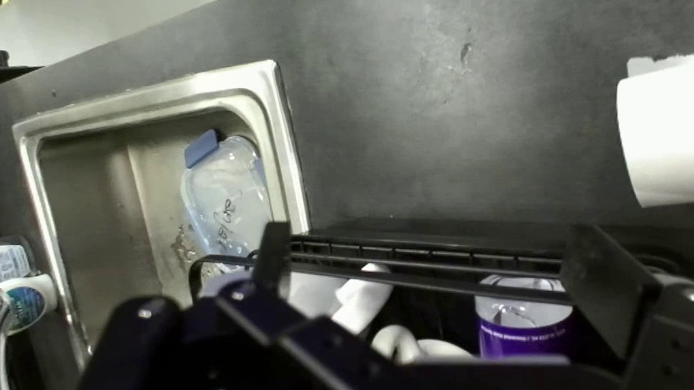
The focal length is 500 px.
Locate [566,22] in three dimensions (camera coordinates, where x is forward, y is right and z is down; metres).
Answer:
(0.294, 0.128, -0.101)

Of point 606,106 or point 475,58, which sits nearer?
point 606,106

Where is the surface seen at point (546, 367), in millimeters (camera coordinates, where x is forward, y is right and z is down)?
(95, 37, 33)

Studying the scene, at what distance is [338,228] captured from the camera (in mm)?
433

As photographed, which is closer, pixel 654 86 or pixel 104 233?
pixel 654 86

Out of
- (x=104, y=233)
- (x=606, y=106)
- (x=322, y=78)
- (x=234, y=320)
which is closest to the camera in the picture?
(x=234, y=320)

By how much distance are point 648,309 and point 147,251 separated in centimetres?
82.1

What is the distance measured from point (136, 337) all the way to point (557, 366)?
0.081m

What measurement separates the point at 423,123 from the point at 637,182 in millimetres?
159

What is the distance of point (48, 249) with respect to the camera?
74.6 cm

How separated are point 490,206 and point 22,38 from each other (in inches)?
107.59

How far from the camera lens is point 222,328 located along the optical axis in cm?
10.9

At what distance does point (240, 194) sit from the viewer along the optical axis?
67.2 cm

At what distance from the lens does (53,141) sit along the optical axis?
703 millimetres

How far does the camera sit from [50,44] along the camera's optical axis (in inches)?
88.56

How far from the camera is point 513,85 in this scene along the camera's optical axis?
321 mm

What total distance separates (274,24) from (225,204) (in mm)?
332

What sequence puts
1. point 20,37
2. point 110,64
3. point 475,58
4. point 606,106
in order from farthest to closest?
point 20,37, point 110,64, point 475,58, point 606,106

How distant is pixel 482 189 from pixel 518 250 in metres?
0.067

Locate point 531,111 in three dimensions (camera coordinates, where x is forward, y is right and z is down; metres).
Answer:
(0.319, 0.117, -0.053)

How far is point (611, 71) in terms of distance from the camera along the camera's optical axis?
0.288 metres

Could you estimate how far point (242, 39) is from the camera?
439 millimetres

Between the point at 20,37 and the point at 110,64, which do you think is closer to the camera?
the point at 110,64
